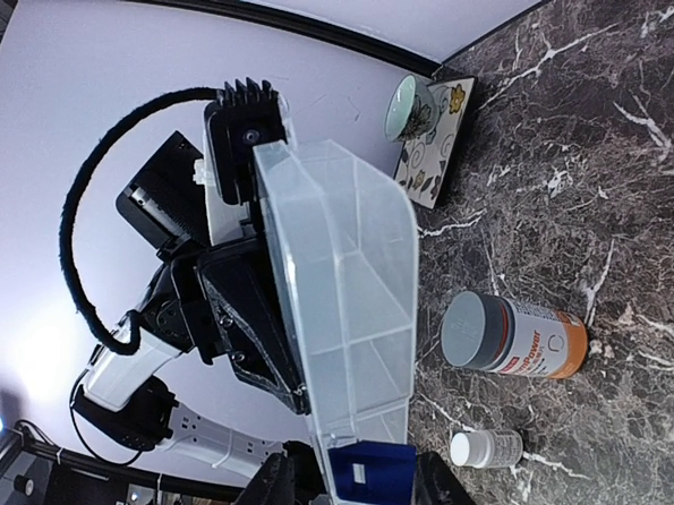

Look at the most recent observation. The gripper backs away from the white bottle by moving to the left.
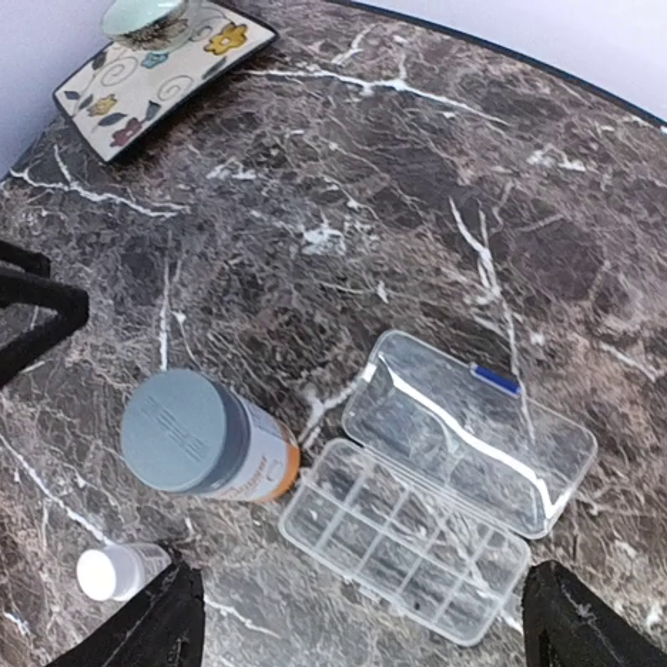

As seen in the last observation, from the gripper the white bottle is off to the left.
